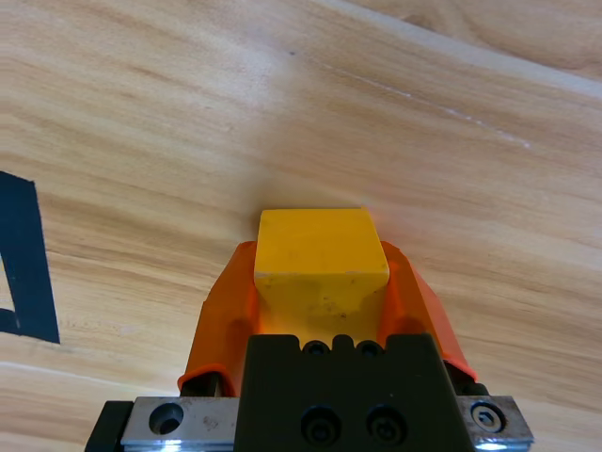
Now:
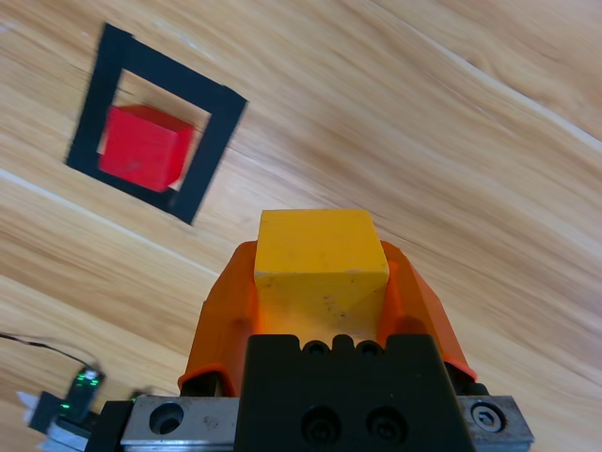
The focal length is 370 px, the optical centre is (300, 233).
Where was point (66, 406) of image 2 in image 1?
out of view
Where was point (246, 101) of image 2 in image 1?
[31, 182]
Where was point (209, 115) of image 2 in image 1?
out of view
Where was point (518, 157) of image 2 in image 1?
[543, 181]
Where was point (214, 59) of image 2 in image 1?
out of view
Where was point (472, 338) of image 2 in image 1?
hidden
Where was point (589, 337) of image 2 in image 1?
out of view
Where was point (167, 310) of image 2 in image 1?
[88, 419]
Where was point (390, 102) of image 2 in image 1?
[273, 134]
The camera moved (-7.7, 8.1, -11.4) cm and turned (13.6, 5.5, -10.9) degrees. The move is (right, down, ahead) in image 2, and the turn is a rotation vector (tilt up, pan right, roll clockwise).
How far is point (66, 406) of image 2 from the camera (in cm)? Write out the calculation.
Same point in image 1: out of view, so can't triangulate
Depth by eye ≈ 34.4 cm
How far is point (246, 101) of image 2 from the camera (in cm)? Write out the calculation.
Same point in image 1: (31, 182)
Lens distortion: small
With the camera's turn undone = (31, 182) rotated by (-13.6, -5.5, 10.9) degrees = (-13, 213)
Shift in x = -13 - 246 = -259 px
Pixels from centre = -13 - 300 = -313 px
Depth = (focal length × move right - pixels from centre × move ahead) / shift = (370 × (-7.7) - (-313) × (-11.4)) / (-259) = (-2849 - 3568.2) / (-259) = -6417.2 / (-259) = 24.8 cm
